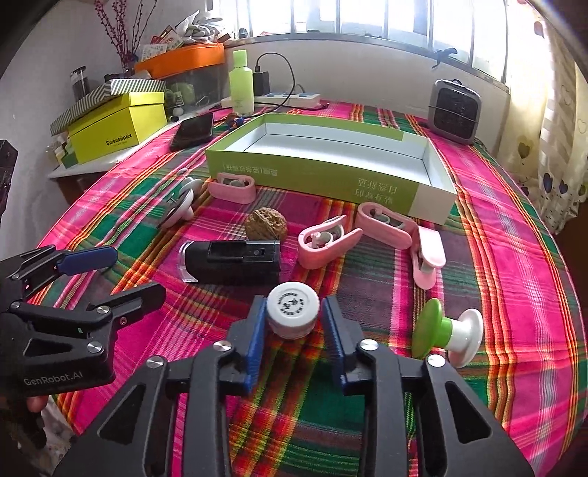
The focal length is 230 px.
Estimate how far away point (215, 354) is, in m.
0.07
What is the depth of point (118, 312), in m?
0.09
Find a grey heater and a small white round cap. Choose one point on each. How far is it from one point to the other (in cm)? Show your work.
Grey heater: at (454, 108), depth ≈ 30.9 cm
Small white round cap: at (293, 303), depth ≈ 11.1 cm
Offset in the image plane ≈ 45.6 cm
Depth offset = 30.9 − 11.1 = 19.8 cm
Straight-line distance = √(offset in the image plane² + depth offset²) = √(45.6² + 19.8²) = 49.7 cm
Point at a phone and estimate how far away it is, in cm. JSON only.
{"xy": [194, 131], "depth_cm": 33.7}
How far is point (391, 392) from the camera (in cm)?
5.3
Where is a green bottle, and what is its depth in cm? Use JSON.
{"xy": [241, 75], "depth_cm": 35.4}
